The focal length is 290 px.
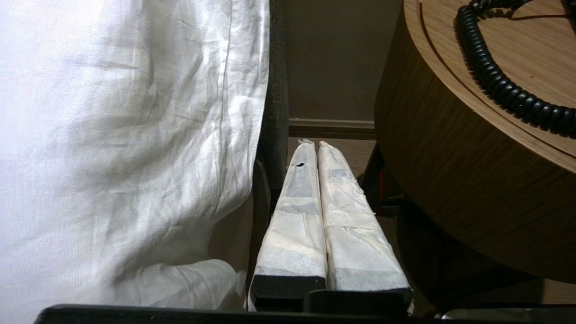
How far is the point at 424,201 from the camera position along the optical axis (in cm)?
31.6

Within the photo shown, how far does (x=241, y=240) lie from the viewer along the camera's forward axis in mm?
395

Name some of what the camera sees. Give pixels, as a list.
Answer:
- white bed sheet [126, 148]

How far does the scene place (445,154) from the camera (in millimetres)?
256

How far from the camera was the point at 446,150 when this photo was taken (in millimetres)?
253
